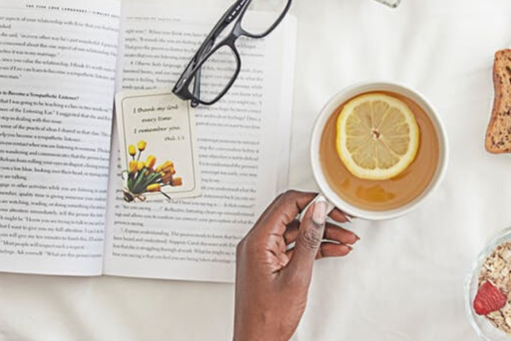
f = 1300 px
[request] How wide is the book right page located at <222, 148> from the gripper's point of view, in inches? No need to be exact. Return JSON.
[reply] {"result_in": 6}
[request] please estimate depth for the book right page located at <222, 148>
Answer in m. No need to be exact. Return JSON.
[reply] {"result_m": 1.04}
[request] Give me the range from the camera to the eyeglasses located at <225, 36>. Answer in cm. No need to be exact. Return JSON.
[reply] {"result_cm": 104}
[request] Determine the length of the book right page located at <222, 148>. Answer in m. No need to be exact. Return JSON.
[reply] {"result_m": 0.21}
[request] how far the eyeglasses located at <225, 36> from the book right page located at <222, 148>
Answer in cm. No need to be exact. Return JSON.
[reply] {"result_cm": 9}
